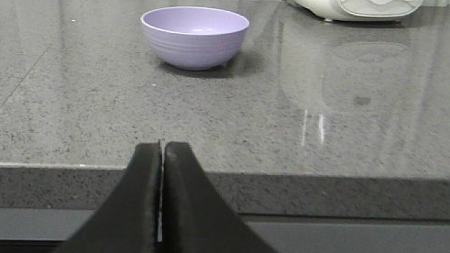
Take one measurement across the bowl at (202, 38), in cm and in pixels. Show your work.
True size ≈ 11.2 cm
Opposite edges: (148, 38), (243, 38)
Apparent size = 243 - 148 = 95 px
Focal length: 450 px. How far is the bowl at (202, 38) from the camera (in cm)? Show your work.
Distance = focal length · true size / apparent size = 450 · 11.2 / 95 = 53.1 cm
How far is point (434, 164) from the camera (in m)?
0.378
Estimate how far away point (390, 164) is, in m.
0.376
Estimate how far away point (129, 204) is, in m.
0.085
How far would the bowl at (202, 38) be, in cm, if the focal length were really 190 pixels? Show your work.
Distance = focal length · true size / apparent size = 190 · 11.2 / 95 = 22.4 cm
